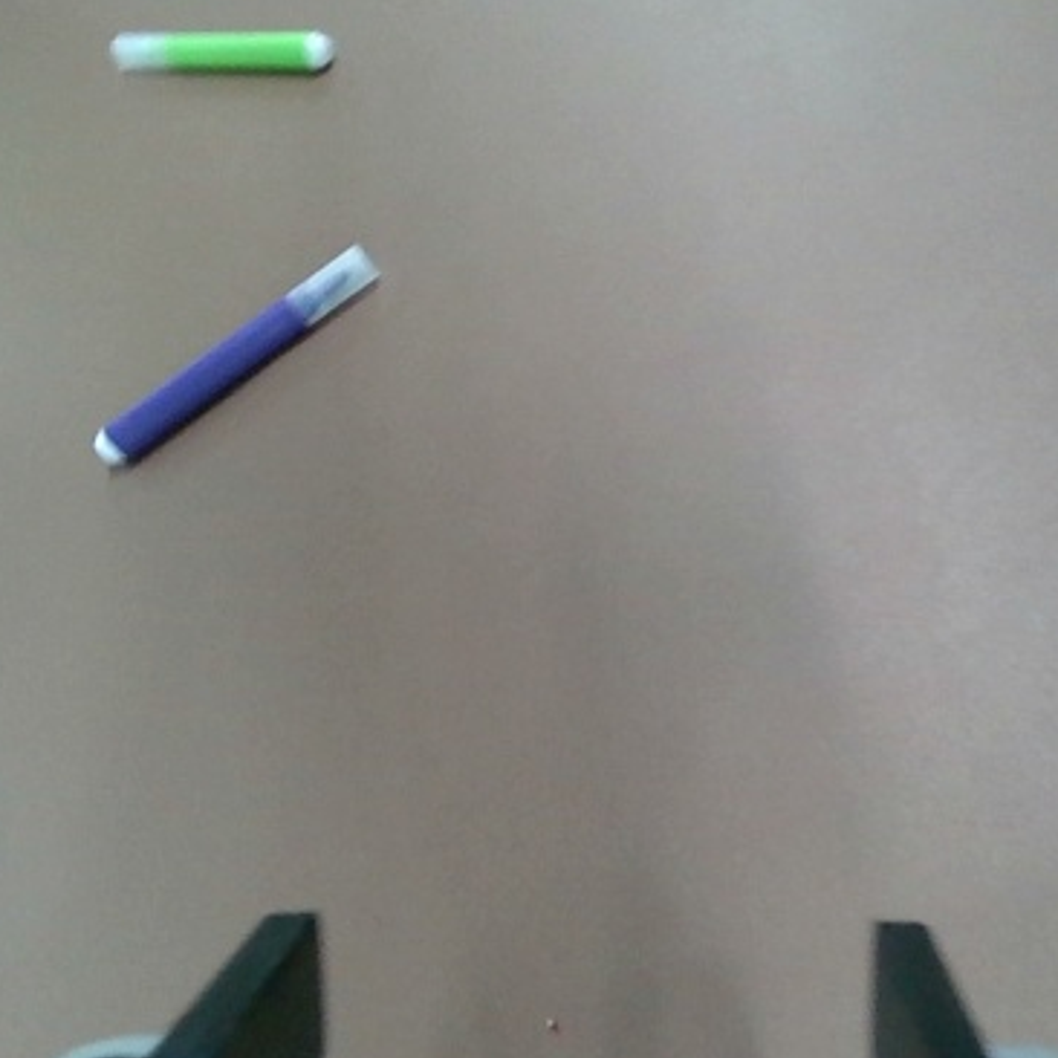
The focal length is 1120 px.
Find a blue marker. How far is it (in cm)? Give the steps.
Location: (137, 432)
Edges: (103, 456), (372, 261)
Size in the image = √((372 - 103)² + (456 - 261)²) = 332 px
Physical size ≈ 13.2 cm
Depth = focal length × physical size / size in the image = 1120 × 13.2 / 332 = 44.5 cm
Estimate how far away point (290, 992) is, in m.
0.14
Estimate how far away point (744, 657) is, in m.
0.34
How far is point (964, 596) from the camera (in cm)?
33.5
